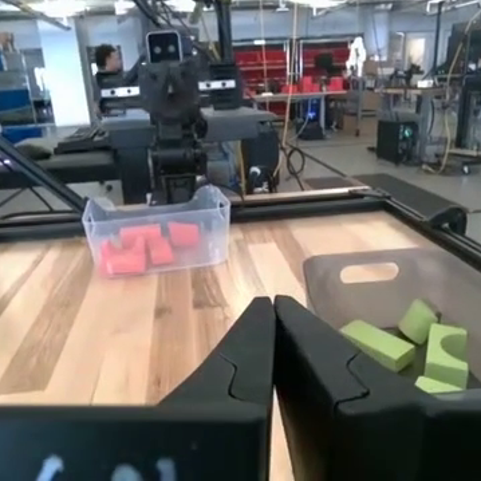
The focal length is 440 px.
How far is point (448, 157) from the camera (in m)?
4.68
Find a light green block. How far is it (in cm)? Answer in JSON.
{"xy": [390, 351], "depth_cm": 36.5}
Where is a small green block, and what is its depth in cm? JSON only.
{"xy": [420, 318], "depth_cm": 39.8}
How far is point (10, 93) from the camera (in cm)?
464.9
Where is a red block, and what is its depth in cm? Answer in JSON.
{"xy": [181, 231], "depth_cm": 57.2}
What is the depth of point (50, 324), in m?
0.47
